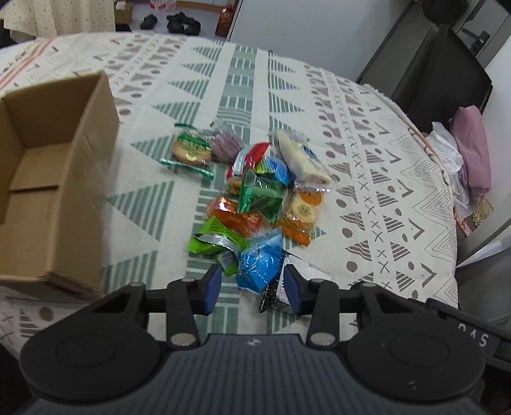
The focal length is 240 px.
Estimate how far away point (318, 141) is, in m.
0.356
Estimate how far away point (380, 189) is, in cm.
34.6
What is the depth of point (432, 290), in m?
0.270
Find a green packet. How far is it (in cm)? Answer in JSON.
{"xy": [213, 238], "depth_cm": 19.8}
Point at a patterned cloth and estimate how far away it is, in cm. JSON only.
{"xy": [385, 228], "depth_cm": 30.5}
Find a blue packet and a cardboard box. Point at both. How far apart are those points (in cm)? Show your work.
Blue packet: at (259, 261), depth ≈ 19.2 cm
Cardboard box: at (57, 127), depth ≈ 18.9 cm
Difference in the image plane ≈ 26.8 cm
Depth difference = 19.2 − 18.9 = 0.3 cm
Straight-line distance = √(difference in the image plane² + depth difference²) = √(26.8² + 0.3²) = 26.8 cm
